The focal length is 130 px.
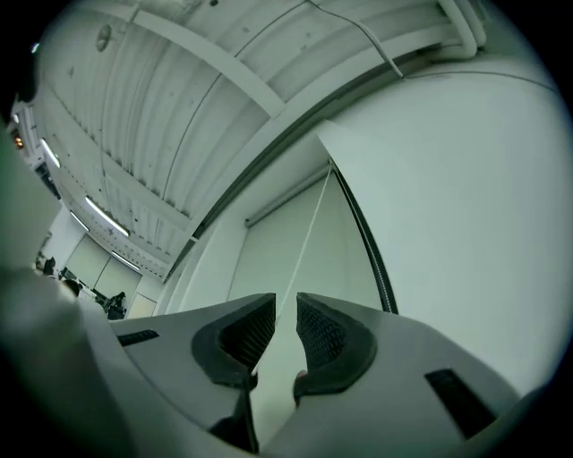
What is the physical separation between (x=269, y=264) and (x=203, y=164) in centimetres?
109.2

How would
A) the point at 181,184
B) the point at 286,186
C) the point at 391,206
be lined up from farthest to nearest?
the point at 181,184 > the point at 286,186 > the point at 391,206

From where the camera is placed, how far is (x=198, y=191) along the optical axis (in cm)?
128.3

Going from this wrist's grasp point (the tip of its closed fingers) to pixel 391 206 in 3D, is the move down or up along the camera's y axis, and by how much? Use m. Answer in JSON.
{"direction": "up", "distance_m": 0.079}

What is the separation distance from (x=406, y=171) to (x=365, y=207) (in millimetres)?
84

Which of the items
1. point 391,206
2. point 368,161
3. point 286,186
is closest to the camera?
point 391,206

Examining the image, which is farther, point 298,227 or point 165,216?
point 165,216

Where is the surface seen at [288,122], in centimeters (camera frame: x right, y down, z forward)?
(1.5, -58.0, 63.2)

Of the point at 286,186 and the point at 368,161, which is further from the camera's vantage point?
the point at 286,186

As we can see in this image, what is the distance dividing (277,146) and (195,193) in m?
1.03

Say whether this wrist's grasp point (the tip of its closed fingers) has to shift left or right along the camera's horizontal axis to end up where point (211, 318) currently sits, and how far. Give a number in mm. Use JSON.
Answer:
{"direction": "left", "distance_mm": 34}

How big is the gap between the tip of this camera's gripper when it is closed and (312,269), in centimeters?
34.0

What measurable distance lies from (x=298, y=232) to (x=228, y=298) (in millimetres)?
546

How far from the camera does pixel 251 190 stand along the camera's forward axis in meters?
0.87

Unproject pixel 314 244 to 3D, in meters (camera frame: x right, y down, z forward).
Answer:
(0.104, 0.061, 0.483)

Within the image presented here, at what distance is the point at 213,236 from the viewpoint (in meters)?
0.79

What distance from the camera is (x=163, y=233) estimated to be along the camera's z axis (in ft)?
6.40

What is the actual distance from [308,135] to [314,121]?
10.64 inches

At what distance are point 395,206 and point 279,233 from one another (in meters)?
0.58

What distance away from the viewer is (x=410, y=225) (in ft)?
0.36

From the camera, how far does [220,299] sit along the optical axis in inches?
25.59

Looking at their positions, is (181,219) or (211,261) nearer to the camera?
(211,261)

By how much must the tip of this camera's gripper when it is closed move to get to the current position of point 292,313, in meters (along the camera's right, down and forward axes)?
(0.026, 0.209, 0.267)

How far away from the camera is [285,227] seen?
0.69m

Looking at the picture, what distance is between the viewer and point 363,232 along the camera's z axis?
14.61 inches

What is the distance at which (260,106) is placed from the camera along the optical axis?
0.57 m

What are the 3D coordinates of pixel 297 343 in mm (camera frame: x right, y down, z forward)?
(31, 307, 292)
